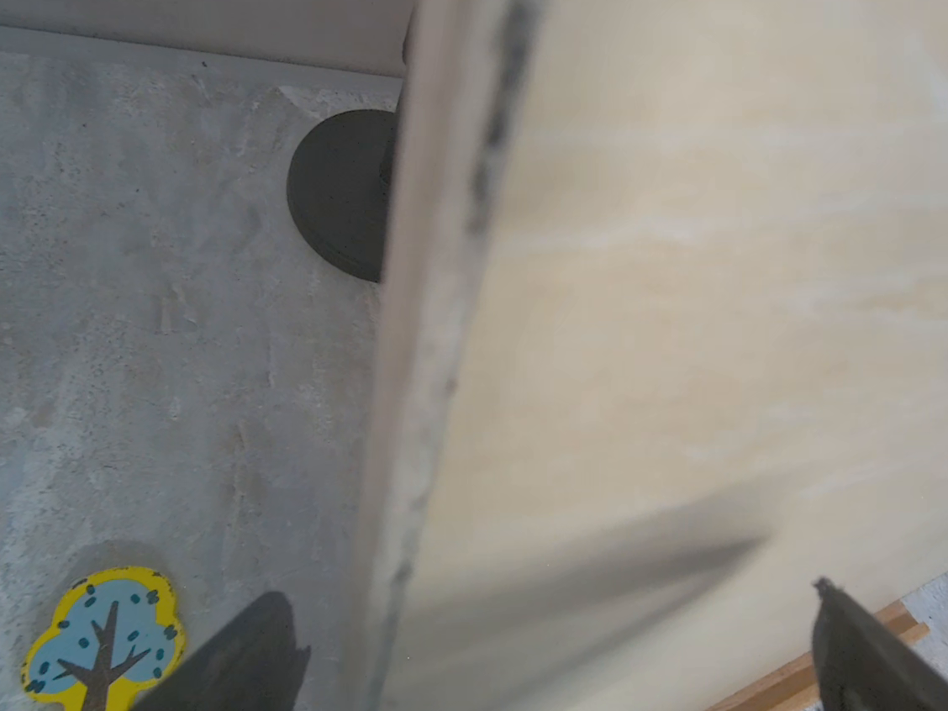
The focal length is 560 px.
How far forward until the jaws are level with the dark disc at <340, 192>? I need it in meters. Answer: 0.259m.
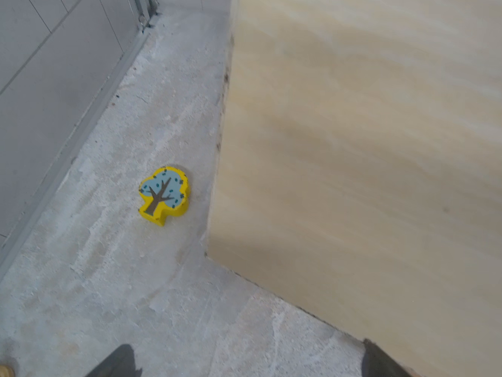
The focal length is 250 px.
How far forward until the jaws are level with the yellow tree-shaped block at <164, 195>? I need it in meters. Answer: 0.163m.
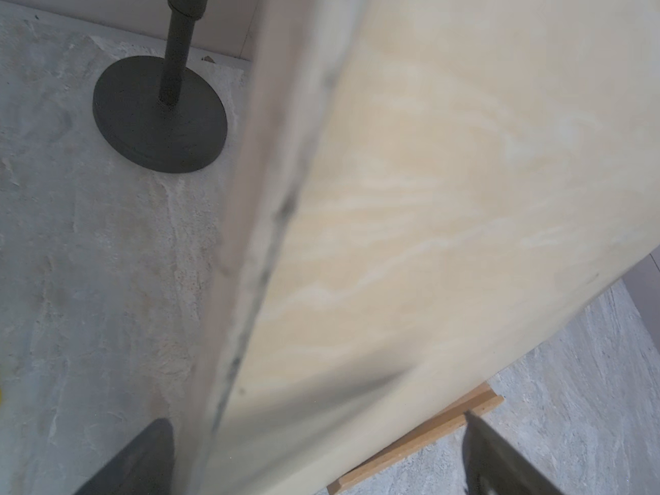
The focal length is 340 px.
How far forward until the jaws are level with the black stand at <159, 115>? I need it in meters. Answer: 0.252m.
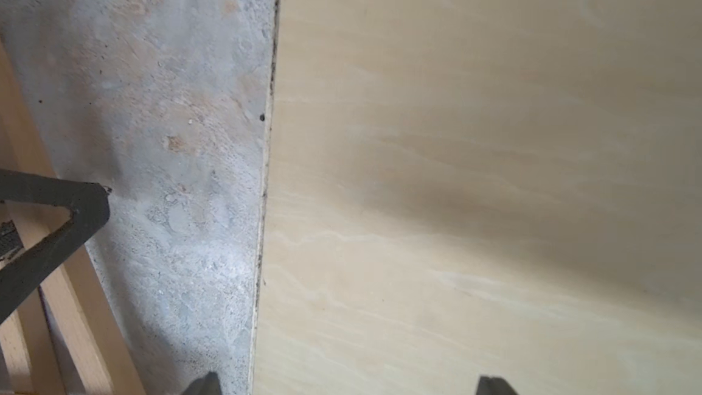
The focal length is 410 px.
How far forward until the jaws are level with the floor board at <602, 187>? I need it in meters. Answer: 0.049m.
